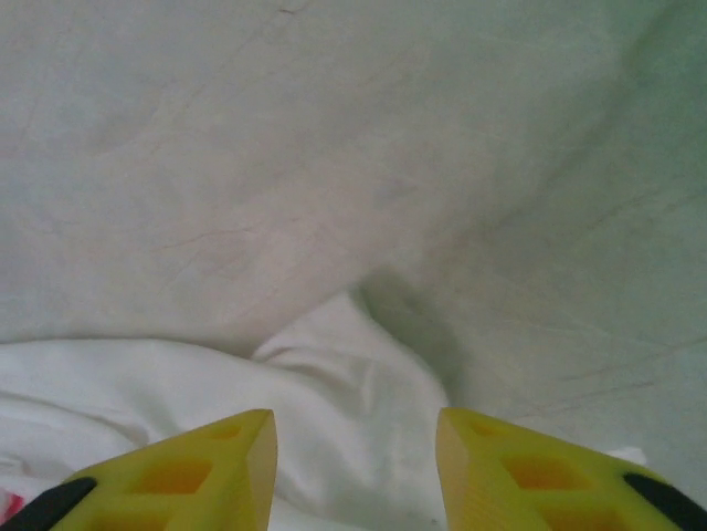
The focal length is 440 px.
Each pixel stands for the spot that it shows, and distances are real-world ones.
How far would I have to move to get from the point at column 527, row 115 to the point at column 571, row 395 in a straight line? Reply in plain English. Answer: The 3D distance between the point at column 527, row 115 and the point at column 571, row 395 comes to 75mm.
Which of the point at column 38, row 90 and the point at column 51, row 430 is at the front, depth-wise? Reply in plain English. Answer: Comparing the point at column 38, row 90 and the point at column 51, row 430, the smaller distance from the camera belongs to the point at column 38, row 90.
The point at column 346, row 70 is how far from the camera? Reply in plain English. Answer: Relative to the camera, the point at column 346, row 70 sits at a depth of 121mm.
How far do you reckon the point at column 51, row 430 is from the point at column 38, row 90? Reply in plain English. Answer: The direct distance between the point at column 51, row 430 and the point at column 38, row 90 works out to 195mm.
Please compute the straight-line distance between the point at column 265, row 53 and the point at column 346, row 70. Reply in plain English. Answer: Taking depth into account, the point at column 265, row 53 and the point at column 346, row 70 are 28mm apart.
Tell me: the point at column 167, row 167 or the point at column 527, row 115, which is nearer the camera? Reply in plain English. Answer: Out of the point at column 167, row 167 and the point at column 527, row 115, closest to the camera is the point at column 527, row 115.
